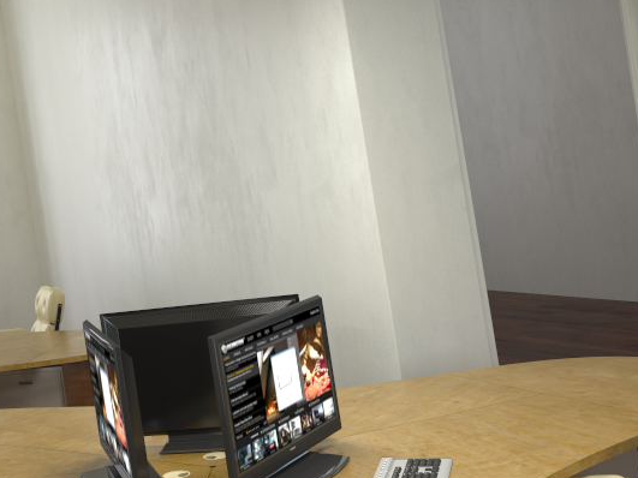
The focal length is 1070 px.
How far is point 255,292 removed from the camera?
23.2 ft

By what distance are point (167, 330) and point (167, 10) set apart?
12.7 feet

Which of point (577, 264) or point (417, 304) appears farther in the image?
point (577, 264)

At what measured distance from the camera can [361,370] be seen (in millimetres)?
6124

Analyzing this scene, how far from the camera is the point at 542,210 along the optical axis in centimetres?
1190

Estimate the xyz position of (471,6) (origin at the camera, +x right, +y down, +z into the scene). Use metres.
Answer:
(1.59, -2.52, 12.21)

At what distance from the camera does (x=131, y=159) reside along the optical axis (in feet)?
28.4

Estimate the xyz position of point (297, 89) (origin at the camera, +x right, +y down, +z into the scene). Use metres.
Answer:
(-0.12, -0.85, 6.18)

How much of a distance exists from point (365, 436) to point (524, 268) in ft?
27.2

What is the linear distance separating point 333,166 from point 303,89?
49cm

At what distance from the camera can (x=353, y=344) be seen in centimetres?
614

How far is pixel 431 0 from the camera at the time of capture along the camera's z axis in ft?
19.4

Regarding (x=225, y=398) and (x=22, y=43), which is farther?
(x=22, y=43)

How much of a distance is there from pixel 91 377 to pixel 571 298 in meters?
8.18

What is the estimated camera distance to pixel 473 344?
6018 mm

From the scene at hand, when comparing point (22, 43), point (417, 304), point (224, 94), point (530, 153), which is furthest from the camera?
point (530, 153)

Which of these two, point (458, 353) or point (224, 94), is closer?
point (458, 353)

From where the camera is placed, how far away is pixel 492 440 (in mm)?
4070

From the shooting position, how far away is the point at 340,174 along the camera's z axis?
5.95 metres

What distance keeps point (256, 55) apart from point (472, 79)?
6.25 m

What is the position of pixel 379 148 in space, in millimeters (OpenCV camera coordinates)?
(295, -469, 5746)

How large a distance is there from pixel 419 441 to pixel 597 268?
25.0ft

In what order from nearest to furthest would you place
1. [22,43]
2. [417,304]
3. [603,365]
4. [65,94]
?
[603,365] < [417,304] < [65,94] < [22,43]
